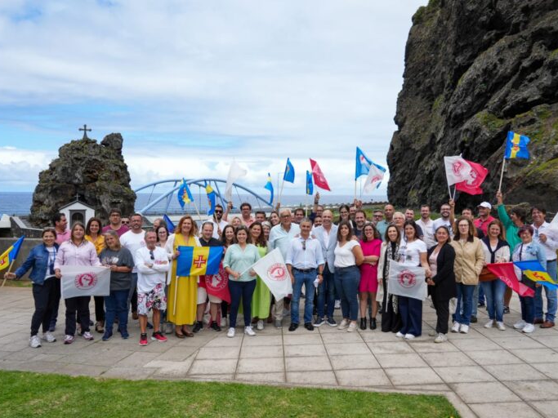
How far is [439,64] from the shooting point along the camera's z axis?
48283 millimetres

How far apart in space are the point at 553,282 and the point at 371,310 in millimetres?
3191

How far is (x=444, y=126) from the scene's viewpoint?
121ft

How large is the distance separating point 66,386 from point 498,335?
21.9 ft

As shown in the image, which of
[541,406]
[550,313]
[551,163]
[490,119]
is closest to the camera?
[541,406]

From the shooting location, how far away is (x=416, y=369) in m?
6.09

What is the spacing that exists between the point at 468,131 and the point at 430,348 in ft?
80.6

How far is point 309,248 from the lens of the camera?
315 inches

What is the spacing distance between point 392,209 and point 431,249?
5.27 feet

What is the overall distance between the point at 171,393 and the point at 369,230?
14.3 feet

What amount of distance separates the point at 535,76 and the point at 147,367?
26.8 m

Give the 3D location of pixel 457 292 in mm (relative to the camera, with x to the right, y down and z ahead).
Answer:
(3082, 1450, 7773)

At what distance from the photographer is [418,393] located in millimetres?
5232

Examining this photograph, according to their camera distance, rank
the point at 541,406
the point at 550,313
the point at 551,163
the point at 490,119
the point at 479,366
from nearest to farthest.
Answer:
the point at 541,406 < the point at 479,366 < the point at 550,313 < the point at 551,163 < the point at 490,119

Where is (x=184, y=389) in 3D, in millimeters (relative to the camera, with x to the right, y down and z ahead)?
(-1132, 2156, 5461)

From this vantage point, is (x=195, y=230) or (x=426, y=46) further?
(x=426, y=46)

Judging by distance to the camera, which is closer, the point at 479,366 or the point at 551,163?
the point at 479,366

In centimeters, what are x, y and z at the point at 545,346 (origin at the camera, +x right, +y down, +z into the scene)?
(417, 215, 699)

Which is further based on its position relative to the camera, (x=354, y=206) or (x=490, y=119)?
(x=490, y=119)

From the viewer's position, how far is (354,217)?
9158 mm

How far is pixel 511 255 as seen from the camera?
8.50 metres

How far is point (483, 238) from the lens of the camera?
28.2ft

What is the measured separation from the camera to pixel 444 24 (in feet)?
159
